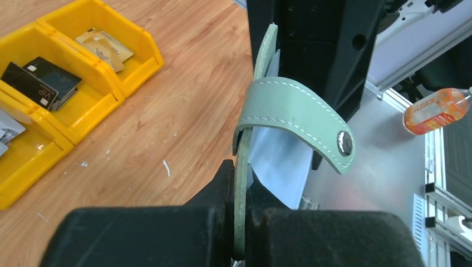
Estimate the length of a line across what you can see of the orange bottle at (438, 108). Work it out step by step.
Physical size ≈ 9.9 cm
Opposite edges: (432, 94), (446, 124)
Apparent size = √((446 − 432)² + (124 − 94)²) = 33 px
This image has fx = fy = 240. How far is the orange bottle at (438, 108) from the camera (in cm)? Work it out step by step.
Depth = focal length × physical size / apparent size = 240 × 9.9 / 33 = 72.0 cm
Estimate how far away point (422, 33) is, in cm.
65.6
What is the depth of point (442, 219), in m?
0.668
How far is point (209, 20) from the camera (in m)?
0.663
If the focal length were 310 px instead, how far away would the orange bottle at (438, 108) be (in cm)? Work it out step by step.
Depth = focal length × physical size / apparent size = 310 × 9.9 / 33 = 93.0 cm
